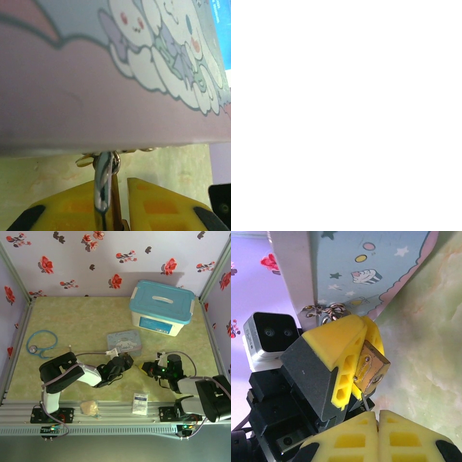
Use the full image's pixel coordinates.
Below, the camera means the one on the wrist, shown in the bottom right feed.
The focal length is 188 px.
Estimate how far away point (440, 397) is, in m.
0.13
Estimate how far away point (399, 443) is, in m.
0.07
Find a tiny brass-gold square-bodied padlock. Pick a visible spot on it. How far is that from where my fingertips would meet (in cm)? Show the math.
Where the fingertips would meet: at (377, 420), depth ≈ 9.3 cm
Tiny brass-gold square-bodied padlock: at (373, 367), depth ≈ 12.4 cm
Ahead = object depth - fingertip depth = 12.4 - 9.3 = 3.1 cm
Right of the fingertips ≈ -0.2 cm
Down from the fingertips ≈ -2.3 cm
Total distance = √(ahead² + right² + down²) = √(3.1² + (-0.2)² + (-2.3)²) = 3.9 cm
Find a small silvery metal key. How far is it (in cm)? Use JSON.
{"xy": [365, 405], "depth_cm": 15.4}
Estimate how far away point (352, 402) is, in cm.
14.9
